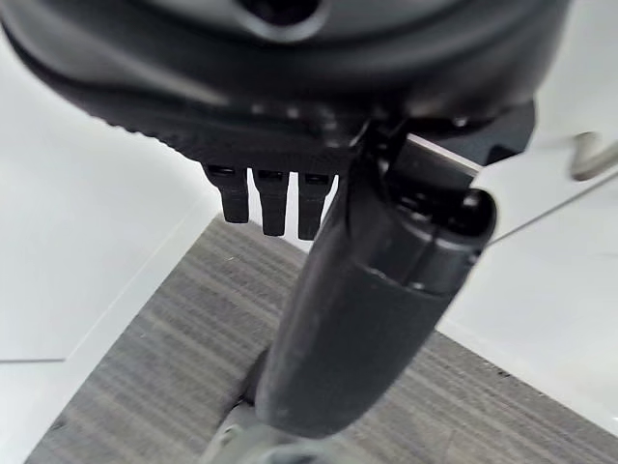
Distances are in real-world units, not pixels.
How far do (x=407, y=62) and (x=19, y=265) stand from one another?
1.410ft

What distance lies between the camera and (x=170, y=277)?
1.937 ft

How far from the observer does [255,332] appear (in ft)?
1.853

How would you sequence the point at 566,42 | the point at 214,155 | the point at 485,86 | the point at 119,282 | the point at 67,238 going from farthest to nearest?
the point at 119,282 → the point at 67,238 → the point at 566,42 → the point at 214,155 → the point at 485,86

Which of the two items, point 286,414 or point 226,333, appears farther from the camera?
point 226,333

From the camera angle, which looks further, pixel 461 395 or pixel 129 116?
pixel 461 395

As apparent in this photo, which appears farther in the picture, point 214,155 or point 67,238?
point 67,238

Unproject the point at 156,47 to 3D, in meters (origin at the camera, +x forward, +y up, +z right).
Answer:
(0.043, 0.029, -0.024)

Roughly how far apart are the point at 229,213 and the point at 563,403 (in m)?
0.704

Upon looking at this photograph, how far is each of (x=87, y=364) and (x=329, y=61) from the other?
0.676m

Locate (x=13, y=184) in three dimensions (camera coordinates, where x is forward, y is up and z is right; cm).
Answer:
(26.0, 5.5, -28.2)

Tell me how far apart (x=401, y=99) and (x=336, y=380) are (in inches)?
2.35

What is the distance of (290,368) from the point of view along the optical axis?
7.3cm

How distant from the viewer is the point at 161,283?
0.587 metres

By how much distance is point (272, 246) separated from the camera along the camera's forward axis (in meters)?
0.612

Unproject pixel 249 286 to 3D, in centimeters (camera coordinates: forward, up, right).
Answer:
(58.8, -8.5, -14.7)

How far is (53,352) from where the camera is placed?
1.398 ft

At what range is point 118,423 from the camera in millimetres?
519

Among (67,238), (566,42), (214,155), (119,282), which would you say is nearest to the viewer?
(214,155)

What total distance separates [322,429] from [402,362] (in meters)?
0.037

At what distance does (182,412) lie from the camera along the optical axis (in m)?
0.526

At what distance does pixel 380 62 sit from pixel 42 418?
2.386ft

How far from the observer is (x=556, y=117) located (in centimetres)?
14.0
